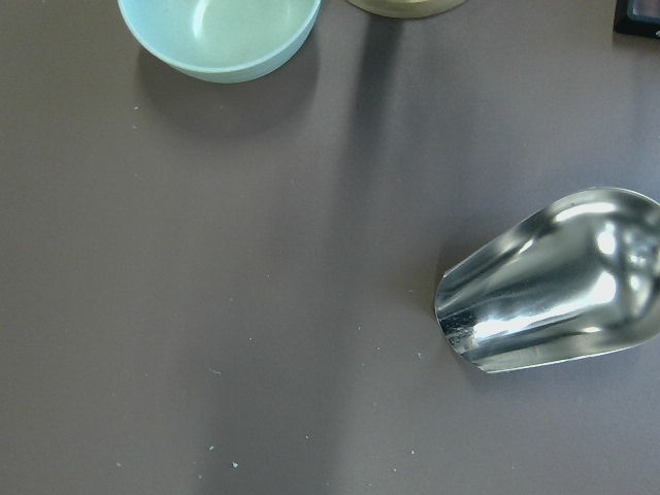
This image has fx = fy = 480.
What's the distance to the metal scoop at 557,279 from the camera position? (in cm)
Maybe 29.1 cm.

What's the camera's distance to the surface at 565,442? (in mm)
309 mm or so.

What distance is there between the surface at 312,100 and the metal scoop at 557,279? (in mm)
I'd say 203 mm.

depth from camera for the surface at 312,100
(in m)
It's about 0.343 m away.

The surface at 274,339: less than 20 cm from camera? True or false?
false

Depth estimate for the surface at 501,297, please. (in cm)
29.9 cm.

